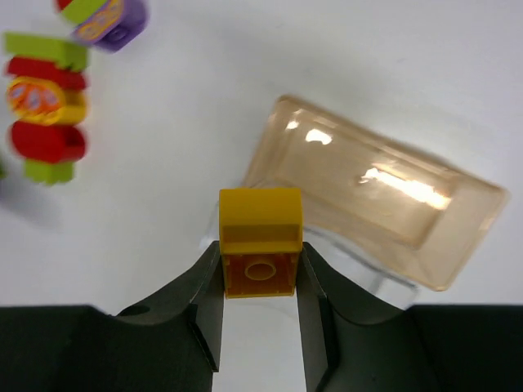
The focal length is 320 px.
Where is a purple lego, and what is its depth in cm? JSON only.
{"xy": [115, 24], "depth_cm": 26.5}
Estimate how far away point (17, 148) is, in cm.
31.3
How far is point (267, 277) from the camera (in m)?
0.136
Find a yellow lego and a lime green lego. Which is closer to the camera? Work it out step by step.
Yellow lego: at (260, 220), depth ≈ 12.0 cm
Lime green lego: at (68, 55), depth ≈ 28.7 cm
Compare the depths: 12.0 < 28.7
Answer: yellow lego
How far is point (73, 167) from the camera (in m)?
0.336
